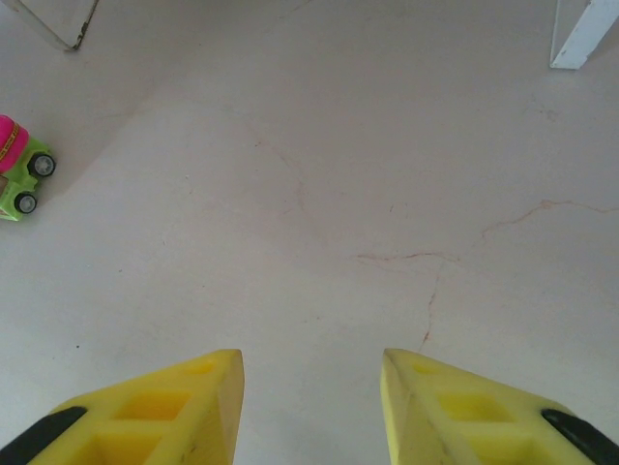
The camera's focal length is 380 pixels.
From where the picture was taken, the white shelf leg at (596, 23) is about 144 millimetres away.
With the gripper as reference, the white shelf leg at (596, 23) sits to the right.
